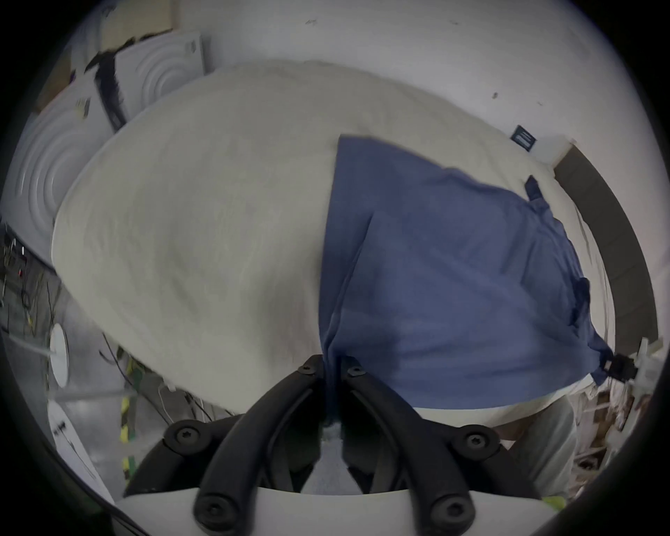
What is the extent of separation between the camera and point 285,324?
13.7cm

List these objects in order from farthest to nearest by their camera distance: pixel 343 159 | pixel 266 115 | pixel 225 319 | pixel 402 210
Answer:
pixel 266 115 > pixel 343 159 > pixel 402 210 > pixel 225 319

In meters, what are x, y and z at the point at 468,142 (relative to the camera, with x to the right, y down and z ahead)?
(0.318, -0.303, 0.339)

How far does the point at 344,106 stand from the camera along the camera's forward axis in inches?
11.22

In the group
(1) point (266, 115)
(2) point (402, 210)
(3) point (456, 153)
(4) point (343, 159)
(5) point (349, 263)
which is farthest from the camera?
(3) point (456, 153)

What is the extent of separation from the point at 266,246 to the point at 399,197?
135mm

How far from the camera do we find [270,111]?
25.3 cm

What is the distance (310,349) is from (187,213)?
0.176 metres

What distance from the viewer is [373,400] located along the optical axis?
0.065 m

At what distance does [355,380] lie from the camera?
7.7 centimetres

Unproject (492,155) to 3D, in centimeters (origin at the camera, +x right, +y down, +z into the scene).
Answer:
(39.7, -28.7, 34.4)

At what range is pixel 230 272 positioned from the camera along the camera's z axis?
0.145 meters

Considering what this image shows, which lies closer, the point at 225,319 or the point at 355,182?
the point at 225,319

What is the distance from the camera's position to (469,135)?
369mm

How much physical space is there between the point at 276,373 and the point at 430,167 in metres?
0.269

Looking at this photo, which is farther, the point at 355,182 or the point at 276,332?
the point at 355,182

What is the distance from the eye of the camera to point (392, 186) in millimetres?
189

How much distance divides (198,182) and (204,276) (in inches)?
4.77

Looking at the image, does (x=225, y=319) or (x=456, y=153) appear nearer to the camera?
(x=225, y=319)

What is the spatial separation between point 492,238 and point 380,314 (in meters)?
0.169

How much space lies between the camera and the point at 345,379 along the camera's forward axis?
0.078 m

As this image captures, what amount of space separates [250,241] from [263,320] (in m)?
0.068

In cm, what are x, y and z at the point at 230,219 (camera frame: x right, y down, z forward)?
(-9.7, -4.6, 16.4)
